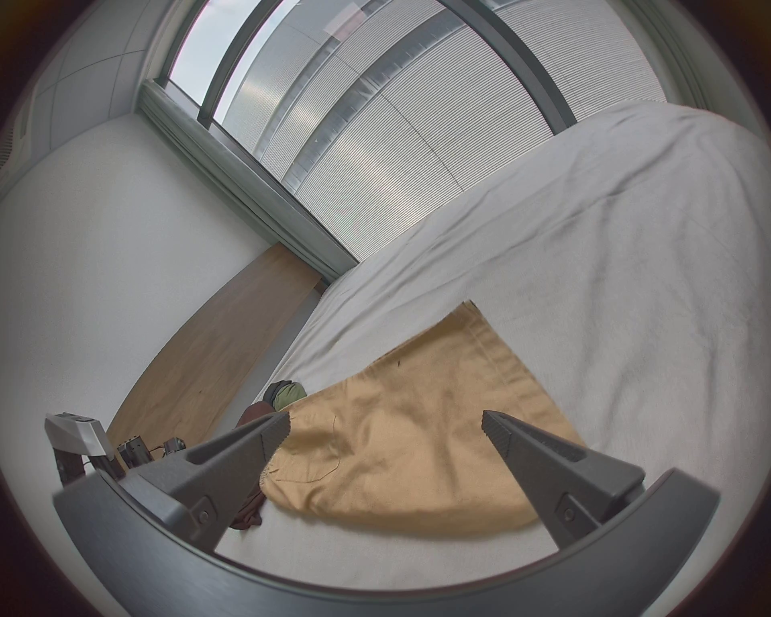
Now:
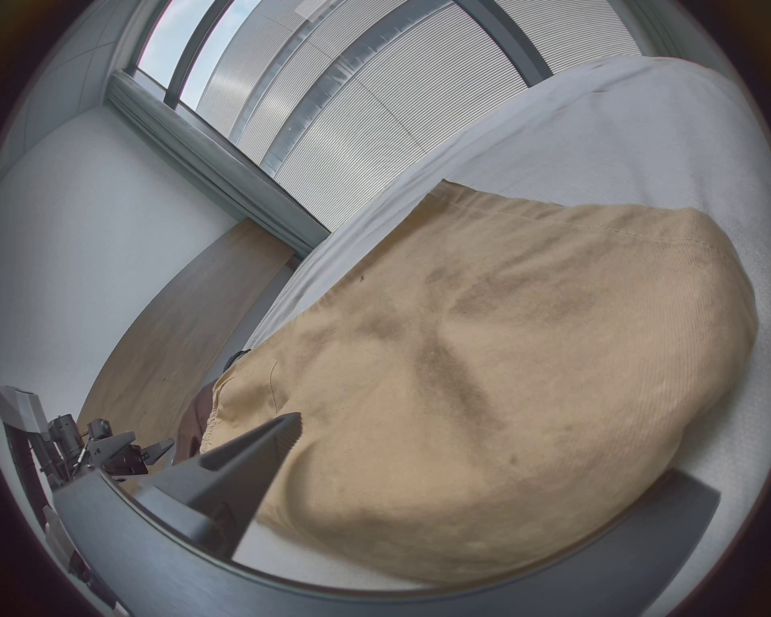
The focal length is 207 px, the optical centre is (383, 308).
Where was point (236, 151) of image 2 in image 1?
[267, 174]
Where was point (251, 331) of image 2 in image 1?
[282, 353]
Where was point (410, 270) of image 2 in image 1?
[434, 379]
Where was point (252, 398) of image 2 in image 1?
[316, 438]
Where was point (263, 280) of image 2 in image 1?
[293, 303]
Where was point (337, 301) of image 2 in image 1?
[380, 376]
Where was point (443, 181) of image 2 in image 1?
[463, 303]
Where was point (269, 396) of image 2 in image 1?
[332, 440]
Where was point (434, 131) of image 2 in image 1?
[459, 174]
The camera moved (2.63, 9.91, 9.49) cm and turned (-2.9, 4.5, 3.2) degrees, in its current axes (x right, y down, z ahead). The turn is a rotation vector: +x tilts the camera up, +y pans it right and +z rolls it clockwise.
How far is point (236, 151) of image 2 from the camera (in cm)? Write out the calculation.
Same point in image 1: (267, 174)
Lens distortion: too large to triangulate
Depth by eye ≈ 90.7 cm
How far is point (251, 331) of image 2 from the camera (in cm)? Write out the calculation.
Same point in image 1: (282, 353)
Lens distortion: too large to triangulate
Depth by eye ≈ 88.1 cm
